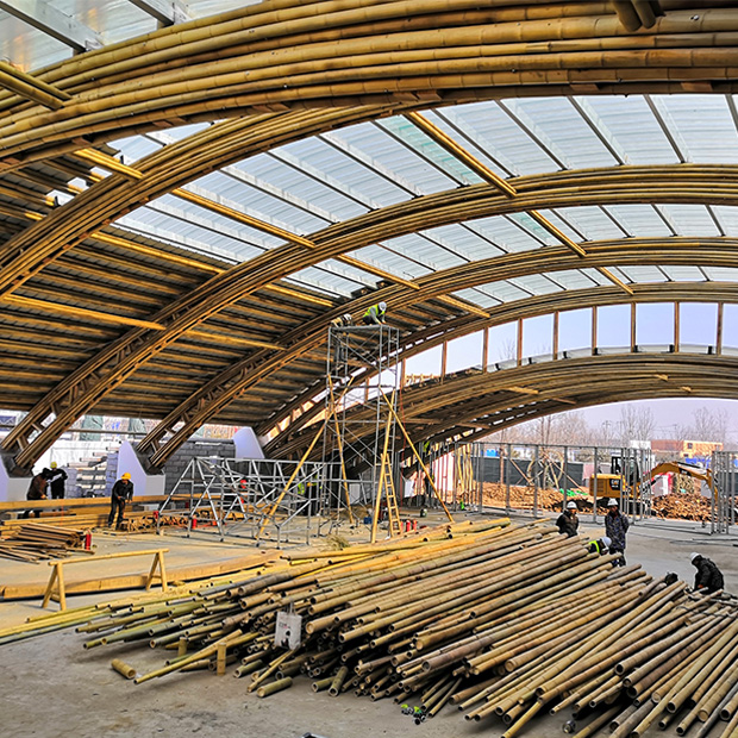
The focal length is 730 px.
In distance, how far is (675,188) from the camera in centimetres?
1450

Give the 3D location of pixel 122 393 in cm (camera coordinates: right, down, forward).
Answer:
(-902, 89, 2661)

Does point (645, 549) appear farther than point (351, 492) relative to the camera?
No

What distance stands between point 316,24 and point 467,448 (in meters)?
34.8

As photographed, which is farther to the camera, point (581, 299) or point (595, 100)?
point (581, 299)

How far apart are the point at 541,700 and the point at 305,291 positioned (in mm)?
18185

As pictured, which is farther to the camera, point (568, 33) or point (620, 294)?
point (620, 294)

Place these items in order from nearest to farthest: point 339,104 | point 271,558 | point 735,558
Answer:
point 339,104, point 271,558, point 735,558

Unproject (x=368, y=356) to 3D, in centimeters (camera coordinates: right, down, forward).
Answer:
(-2, -50, 2934)

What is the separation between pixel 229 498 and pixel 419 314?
12.0 meters

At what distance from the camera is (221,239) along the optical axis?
64.5 ft

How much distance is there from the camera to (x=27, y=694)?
863 centimetres

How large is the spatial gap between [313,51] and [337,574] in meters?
7.28

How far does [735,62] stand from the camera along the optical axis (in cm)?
577

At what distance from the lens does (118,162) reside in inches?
554

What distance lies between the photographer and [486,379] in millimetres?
30922

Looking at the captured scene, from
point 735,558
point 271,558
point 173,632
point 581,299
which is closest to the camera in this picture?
point 173,632

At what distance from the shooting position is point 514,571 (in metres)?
11.7

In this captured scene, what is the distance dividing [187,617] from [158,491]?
1927 centimetres

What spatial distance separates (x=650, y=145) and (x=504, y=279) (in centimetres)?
893

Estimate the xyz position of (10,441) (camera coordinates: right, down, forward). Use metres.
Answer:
(-11.83, 2.37, 24.02)

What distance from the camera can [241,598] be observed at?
34.6 ft

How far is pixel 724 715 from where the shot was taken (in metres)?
7.55
